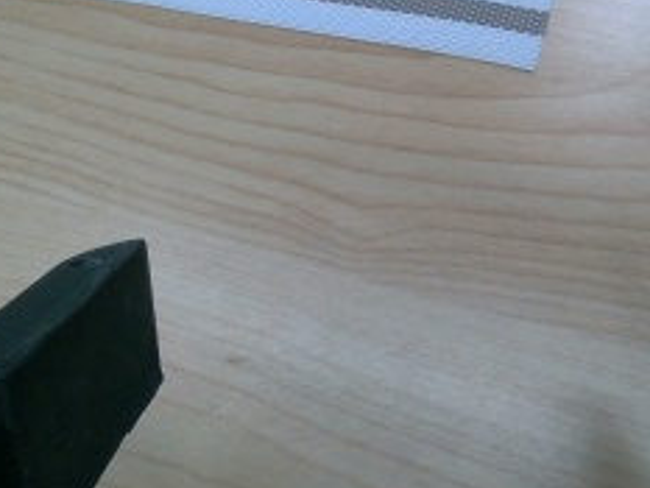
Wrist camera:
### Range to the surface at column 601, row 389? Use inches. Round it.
5

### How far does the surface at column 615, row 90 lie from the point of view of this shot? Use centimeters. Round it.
16

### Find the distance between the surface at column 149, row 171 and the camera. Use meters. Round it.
0.16

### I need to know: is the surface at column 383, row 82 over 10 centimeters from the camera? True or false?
true

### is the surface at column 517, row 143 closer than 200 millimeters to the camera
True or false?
true

